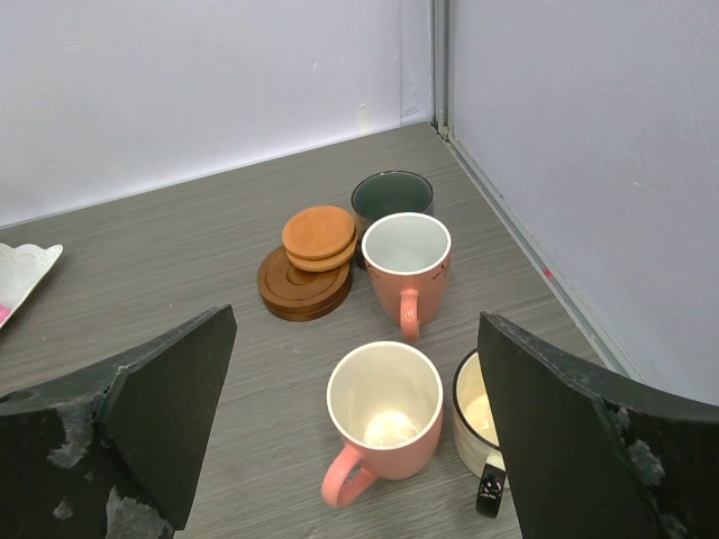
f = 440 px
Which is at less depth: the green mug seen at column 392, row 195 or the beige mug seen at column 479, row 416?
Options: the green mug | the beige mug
the beige mug
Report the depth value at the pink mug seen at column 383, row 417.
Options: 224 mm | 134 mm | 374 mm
374 mm
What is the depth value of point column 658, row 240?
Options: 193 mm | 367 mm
367 mm
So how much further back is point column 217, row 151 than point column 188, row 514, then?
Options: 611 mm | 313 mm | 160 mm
611 mm
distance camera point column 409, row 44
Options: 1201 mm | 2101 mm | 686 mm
686 mm
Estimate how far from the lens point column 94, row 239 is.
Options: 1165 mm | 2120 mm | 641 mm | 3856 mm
641 mm
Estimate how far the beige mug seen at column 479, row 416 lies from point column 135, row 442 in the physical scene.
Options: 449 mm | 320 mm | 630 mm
320 mm
